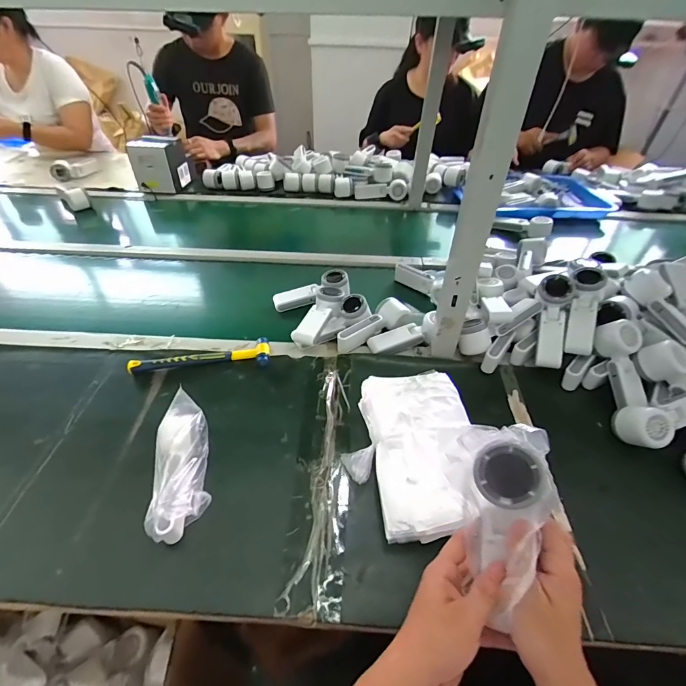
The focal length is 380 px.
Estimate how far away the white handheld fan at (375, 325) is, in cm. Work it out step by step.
Edges: (337, 350), (419, 312)
Actual span ≈ 17.7 cm
Span in pixels = √((419 − 337)² + (350 − 312)²) = 90 px
Depth = focal length × actual span / span in pixels = 380 × 17.7 / 90 = 74.7 cm
